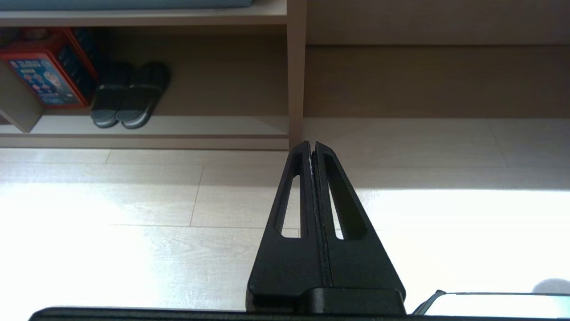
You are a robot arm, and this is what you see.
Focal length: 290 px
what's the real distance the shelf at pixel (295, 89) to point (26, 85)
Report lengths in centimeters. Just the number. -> 80.6
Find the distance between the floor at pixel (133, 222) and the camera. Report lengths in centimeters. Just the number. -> 77.3
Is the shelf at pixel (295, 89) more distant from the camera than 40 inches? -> nope
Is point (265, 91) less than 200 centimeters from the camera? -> yep
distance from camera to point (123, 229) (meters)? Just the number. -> 0.764
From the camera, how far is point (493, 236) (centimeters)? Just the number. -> 72.4
